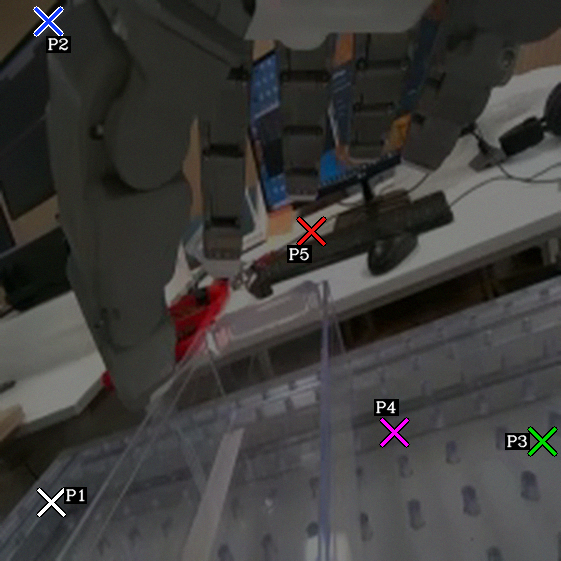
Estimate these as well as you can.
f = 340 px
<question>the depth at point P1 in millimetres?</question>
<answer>292 mm.</answer>
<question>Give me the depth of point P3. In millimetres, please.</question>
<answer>About 169 mm from the camera.</answer>
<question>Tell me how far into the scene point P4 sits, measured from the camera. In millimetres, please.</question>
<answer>It's about 214 mm away.</answer>
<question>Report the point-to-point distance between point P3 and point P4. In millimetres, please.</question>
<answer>Around 75 mm, point to point.</answer>
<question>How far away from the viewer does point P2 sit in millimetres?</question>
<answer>Its depth is about 945 mm.</answer>
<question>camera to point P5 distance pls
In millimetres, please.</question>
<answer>Roughly 1058 mm from the viewpoint.</answer>
